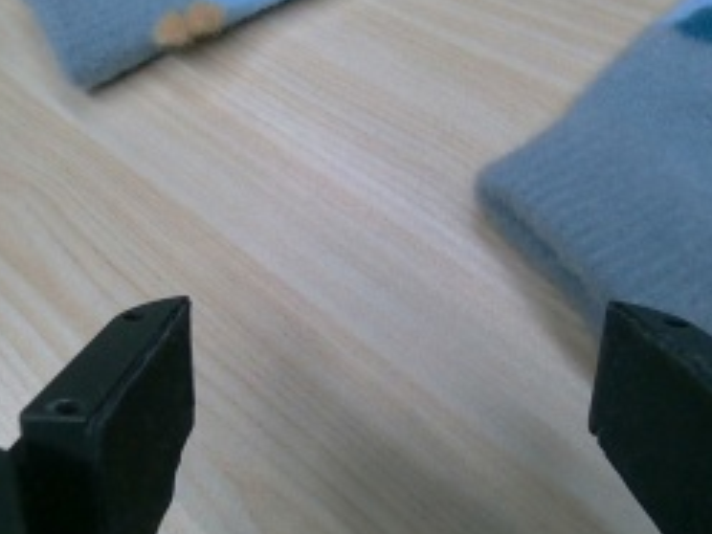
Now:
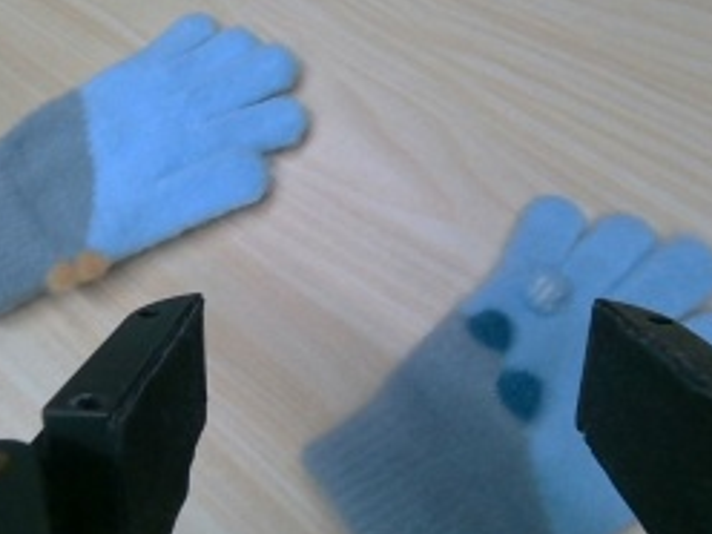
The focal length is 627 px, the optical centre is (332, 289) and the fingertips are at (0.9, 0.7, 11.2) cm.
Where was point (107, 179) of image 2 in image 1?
out of view
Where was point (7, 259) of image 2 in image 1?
[107, 14]
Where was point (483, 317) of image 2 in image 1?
[700, 14]
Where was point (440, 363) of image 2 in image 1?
[647, 71]
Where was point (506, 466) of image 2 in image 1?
out of view
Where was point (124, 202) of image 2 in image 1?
out of view
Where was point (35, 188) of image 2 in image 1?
out of view
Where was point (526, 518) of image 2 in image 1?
out of view
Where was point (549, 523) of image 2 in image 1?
out of view
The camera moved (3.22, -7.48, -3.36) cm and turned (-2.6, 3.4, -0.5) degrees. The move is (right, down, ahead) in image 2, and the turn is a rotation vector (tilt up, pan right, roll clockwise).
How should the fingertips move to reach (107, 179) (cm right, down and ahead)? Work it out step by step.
In image 1: out of view, so can't triangulate
Estimated depth ≈ 21.0 cm
Right of the camera = (x − centre x) × depth ÷ focal length = (107 − 332) × 21.0 ÷ 627 = -7.5 cm
Down from the camera = (y − centre y) × depth ÷ focal length = (179 − 289) × 21.0 ÷ 627 = -3.7 cm
From the fingertips = (right, down, depth) − fingertips = (-7.5, -3.7, 21.0) − (0.9, 0.7, 11.2) = (-8.4, -4.4, 9.8) cm
If I closed now, would that point be between the fingertips? no
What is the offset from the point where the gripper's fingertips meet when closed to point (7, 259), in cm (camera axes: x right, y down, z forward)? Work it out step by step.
In image 1: (107, 14)
Lens distortion: small
Corrected for the turn = (107, 14) rotated by (2.6, -3.4, 0.5) degrees = (61, -30)
Shift in y = -30 − 259 = -289 px
Pixels from centre = -30 − 289 = -319 px
Depth = (focal length × move down − pixels from centre × move ahead) ÷ shift = (627 × (-7.48) − (-319) × (-3.36)) ÷ (-289) = (-4689.96 − 1071.84) ÷ (-289) = -5761.8 ÷ (-289) = 19.9 cm
Right of the camera = (x − centre x) × depth ÷ focal length = (7 − 332) × 19.9 ÷ 627 = -10.3 cm
Down from the camera = (y − centre y) × depth ÷ focal length = (259 − 289) × 19.9 ÷ 627 = -1.0 cm
From the fingertips = (right, down, depth) − fingertips = (-10.3, -1.0, 19.9) − (0.9, 0.7, 11.2) = (-11.2, -1.7, 8.7) cm
If I closed now, would that point be between the fingertips? no
